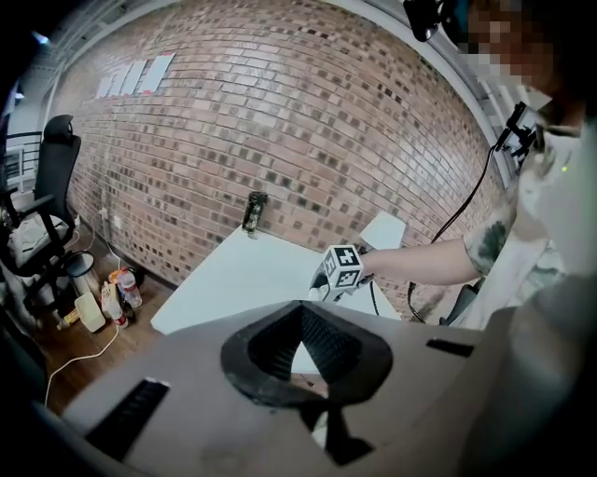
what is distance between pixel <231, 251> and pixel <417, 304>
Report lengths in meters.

roughly 1.787 m

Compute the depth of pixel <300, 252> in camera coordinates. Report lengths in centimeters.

73.1 cm or so.

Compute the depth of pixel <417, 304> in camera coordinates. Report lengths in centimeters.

It's 116.0 cm away.

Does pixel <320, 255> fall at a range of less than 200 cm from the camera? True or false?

True.

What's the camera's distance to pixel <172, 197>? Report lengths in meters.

It's roughly 0.632 m from the lens.

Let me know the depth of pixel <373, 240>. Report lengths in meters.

It's 0.632 m away.

